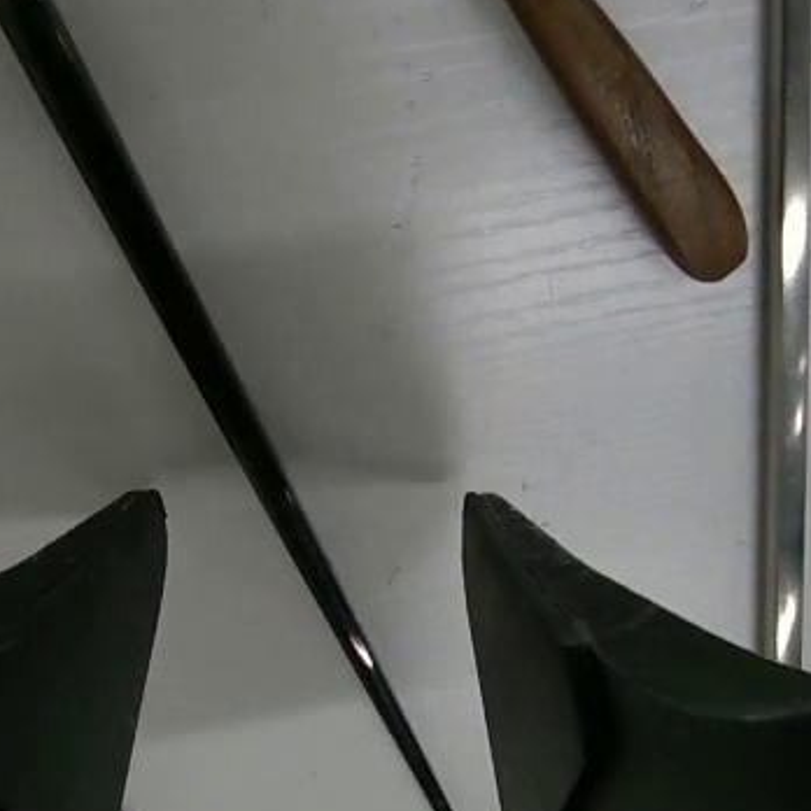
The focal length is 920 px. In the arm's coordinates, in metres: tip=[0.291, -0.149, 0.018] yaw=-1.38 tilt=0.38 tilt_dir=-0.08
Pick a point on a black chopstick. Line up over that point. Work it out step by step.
Black chopstick: pixel (192, 348)
Going straight down, the gripper lands at: (303, 486)
Gap right in the image ≈ -0.016 m
Gap up in the image ≈ 0.028 m
Image right, in the arm's axes = (cos(yaw), sin(yaw)) = (cos(-1.38), sin(-1.38)) = (0.190, -0.982)
Image up, in the arm's axes = (-sin(yaw), cos(yaw)) = (0.982, 0.190)
Move = gap right × image right + gap up × image up = -0.016 × (0.190, -0.982) + 0.028 × (0.982, 0.190) = (0.024, 0.021) m
Target = tip + move = (0.291, -0.149) + (0.024, 0.021) = (0.315, -0.128) m
Distance to move = √(0.024² + 0.021²) = 0.032 m
Lined up before the move (within 0.02 m)? 0.032 ≥ 0.02, so no
